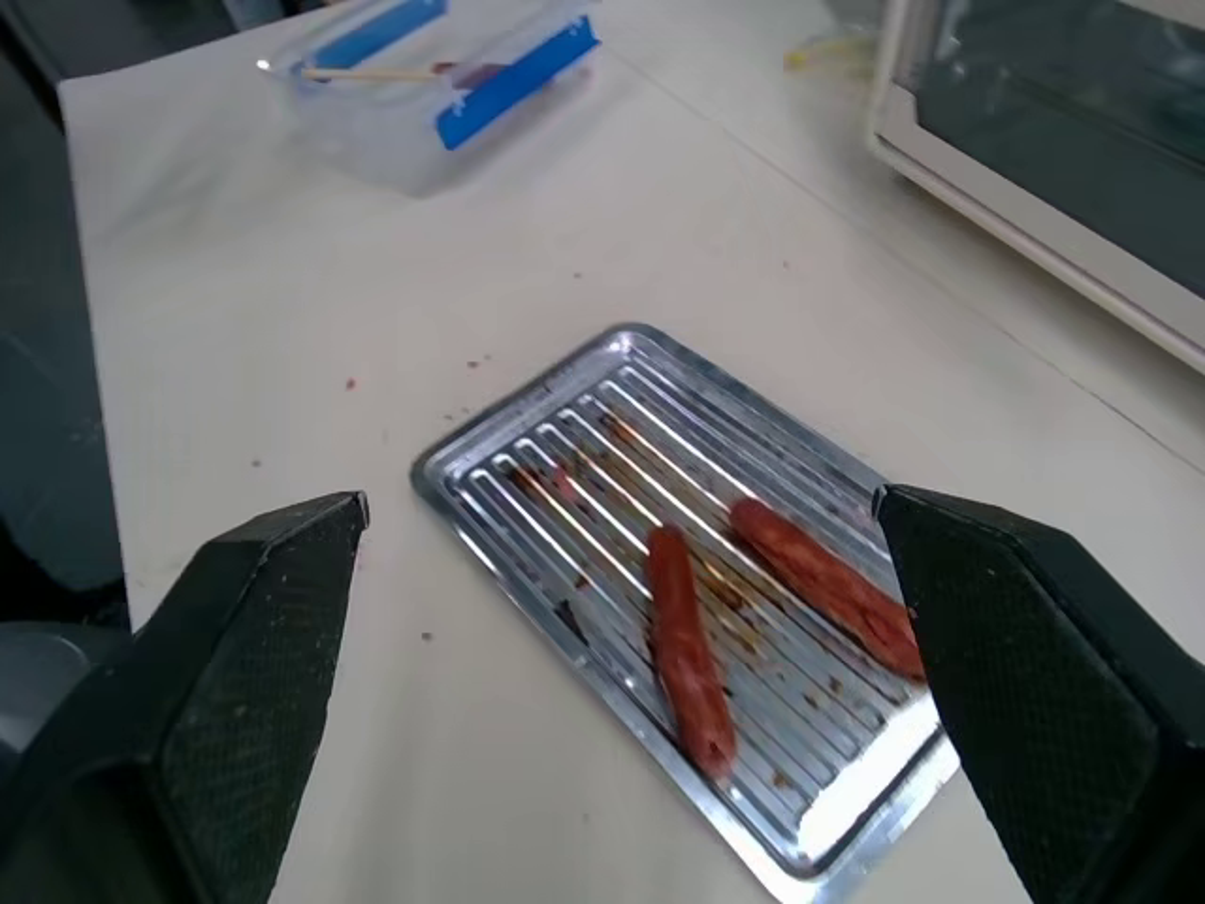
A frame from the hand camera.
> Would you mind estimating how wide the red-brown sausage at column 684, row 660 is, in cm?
2 cm, roughly.
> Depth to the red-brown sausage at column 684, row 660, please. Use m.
0.25 m, roughly.
